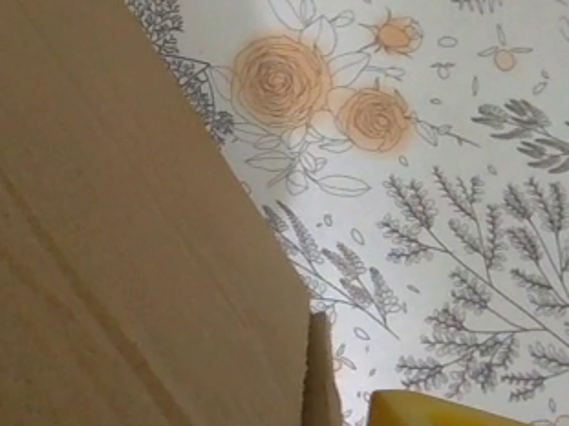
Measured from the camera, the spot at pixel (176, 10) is 0.283 m away.
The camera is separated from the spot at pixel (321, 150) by 0.287 m.
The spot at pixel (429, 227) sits 0.293 m from the camera.
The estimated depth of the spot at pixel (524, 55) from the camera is 0.313 m.
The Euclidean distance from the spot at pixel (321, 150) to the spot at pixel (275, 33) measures 0.052 m.
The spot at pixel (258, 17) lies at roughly 0.290 m from the camera.
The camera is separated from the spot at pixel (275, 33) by 0.291 m.
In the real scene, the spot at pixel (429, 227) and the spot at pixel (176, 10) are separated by 0.134 m, point to point.
